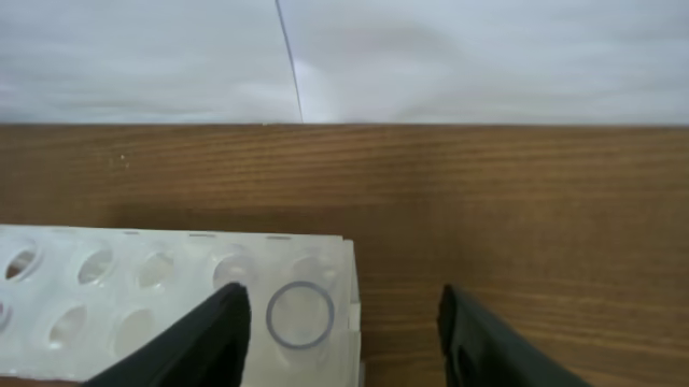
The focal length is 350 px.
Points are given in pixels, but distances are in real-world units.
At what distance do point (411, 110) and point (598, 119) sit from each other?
147 mm

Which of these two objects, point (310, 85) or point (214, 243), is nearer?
point (214, 243)

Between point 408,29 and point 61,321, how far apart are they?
0.758 ft

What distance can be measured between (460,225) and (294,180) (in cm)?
12.5

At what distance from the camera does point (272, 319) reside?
125 millimetres

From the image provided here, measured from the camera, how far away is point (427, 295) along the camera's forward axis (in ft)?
0.708

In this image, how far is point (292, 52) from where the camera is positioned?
242mm

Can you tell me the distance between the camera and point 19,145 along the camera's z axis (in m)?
0.306

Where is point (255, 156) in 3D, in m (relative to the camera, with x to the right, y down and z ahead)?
(-0.072, -0.033, 0.283)

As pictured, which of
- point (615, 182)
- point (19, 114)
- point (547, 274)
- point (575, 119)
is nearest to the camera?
point (547, 274)

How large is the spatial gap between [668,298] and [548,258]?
2.61 inches

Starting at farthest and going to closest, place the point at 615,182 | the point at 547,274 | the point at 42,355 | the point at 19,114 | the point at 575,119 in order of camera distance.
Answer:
1. the point at 19,114
2. the point at 575,119
3. the point at 615,182
4. the point at 547,274
5. the point at 42,355

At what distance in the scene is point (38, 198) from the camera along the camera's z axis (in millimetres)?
274

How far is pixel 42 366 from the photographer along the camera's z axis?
0.403 feet

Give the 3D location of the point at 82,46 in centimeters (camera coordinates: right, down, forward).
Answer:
(-18.7, -10.7, 24.8)

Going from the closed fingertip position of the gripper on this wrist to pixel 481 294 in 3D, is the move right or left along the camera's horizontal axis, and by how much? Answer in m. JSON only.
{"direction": "right", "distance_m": 0.083}

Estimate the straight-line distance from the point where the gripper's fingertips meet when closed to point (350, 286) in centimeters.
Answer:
3.1

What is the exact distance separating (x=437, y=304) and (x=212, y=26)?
228 mm

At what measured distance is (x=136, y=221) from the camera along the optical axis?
10.10 inches

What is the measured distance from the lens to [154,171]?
28.1 cm

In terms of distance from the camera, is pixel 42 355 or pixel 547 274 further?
pixel 547 274

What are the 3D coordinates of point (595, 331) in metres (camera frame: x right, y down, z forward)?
(0.143, 0.077, 0.199)

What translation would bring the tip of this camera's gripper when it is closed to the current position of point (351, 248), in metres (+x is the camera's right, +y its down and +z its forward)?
(0.002, -0.009, 0.037)

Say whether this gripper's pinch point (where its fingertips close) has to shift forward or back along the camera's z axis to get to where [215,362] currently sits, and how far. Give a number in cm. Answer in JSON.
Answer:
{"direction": "back", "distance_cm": 2.0}

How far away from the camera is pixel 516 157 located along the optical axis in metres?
0.268

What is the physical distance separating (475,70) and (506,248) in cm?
12.4
